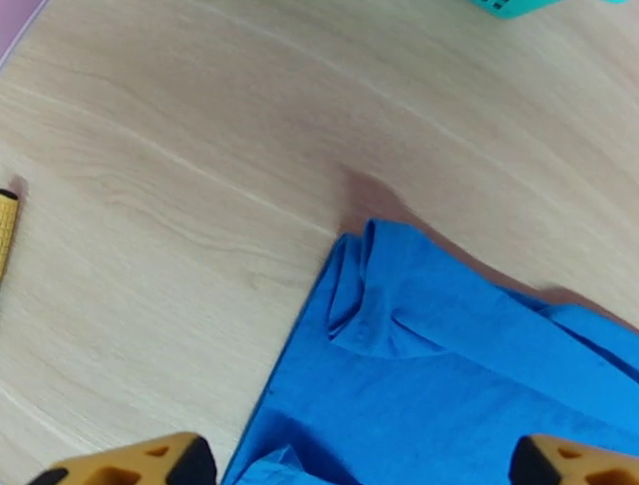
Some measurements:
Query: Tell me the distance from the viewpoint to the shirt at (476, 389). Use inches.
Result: 9.4in or so.
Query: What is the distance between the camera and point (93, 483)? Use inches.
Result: Looks like 2.5in.
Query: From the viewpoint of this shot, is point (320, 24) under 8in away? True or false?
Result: False
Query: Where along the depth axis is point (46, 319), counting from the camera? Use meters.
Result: Looks like 0.217m.
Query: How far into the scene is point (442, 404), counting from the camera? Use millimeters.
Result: The camera is 235mm from point (442, 404).
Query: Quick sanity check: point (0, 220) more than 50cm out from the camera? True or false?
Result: False
